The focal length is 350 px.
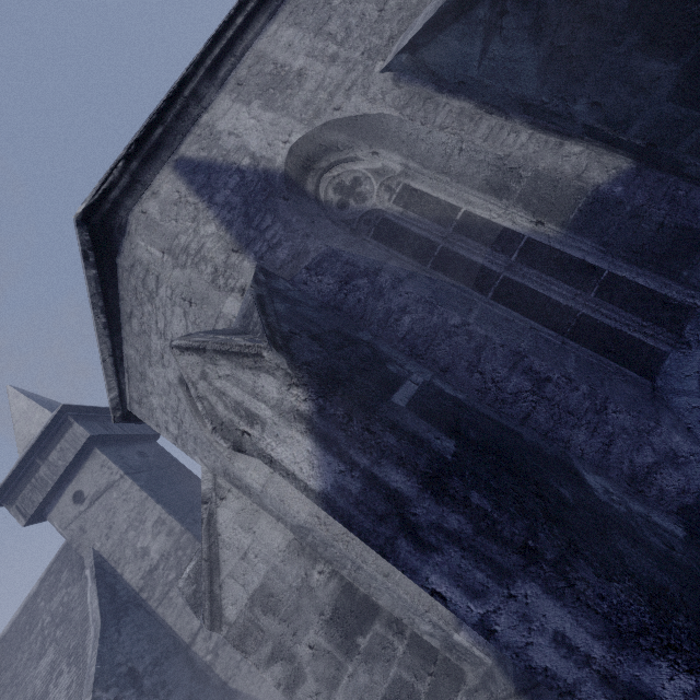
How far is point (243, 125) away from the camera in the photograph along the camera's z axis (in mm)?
3430

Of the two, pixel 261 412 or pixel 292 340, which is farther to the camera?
pixel 292 340

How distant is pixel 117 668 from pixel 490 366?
12.9 metres

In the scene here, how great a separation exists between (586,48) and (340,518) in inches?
127

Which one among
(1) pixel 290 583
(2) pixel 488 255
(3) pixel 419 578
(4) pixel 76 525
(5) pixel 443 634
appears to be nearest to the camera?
(3) pixel 419 578

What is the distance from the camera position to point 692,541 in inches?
75.0

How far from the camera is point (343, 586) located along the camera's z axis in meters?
3.78

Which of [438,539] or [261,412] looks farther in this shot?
[261,412]

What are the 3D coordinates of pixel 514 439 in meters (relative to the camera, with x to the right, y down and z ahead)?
(0.98, 0.53, 2.09)

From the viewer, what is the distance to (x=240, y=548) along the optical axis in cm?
389

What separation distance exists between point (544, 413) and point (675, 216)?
5.64ft

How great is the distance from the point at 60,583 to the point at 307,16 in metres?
18.1

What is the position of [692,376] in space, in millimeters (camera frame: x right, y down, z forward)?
(2378, 186, 2428)

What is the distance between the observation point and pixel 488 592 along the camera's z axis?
4.53 feet

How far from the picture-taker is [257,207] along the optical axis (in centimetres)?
320

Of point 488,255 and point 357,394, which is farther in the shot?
point 488,255

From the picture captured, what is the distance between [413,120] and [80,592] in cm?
1641

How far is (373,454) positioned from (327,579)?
3.10 m

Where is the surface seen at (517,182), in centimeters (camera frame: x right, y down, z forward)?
(137, -137, 287)

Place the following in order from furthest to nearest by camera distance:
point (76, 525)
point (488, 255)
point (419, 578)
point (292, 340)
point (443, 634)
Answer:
point (76, 525) → point (443, 634) → point (488, 255) → point (292, 340) → point (419, 578)

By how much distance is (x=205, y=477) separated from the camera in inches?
169

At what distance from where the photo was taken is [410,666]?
11.3ft

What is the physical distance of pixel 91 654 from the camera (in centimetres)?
952
